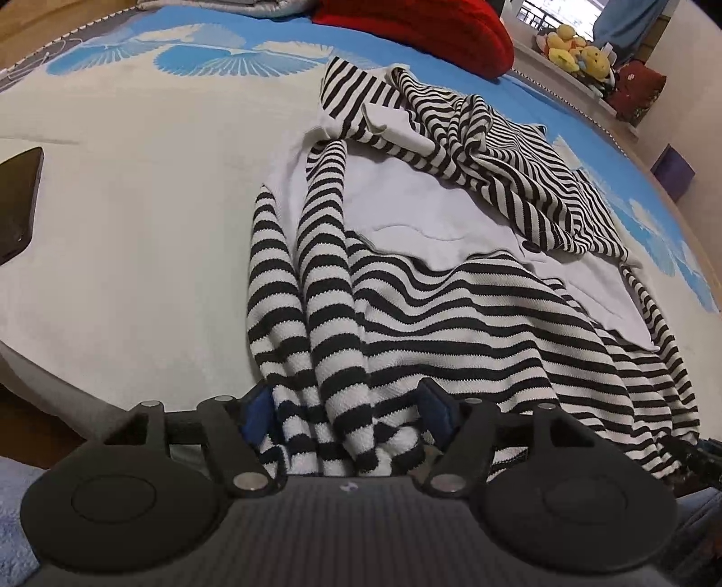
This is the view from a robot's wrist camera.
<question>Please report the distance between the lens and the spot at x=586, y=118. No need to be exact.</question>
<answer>~106 cm</answer>
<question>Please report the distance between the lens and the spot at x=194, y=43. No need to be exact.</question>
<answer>~43 cm</answer>
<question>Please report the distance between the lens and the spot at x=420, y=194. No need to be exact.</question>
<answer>~28 cm</answer>
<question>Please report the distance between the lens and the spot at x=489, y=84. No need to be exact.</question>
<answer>~73 cm</answer>
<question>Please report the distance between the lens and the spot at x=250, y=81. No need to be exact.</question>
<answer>~37 cm</answer>
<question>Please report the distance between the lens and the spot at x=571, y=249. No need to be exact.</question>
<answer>~31 cm</answer>
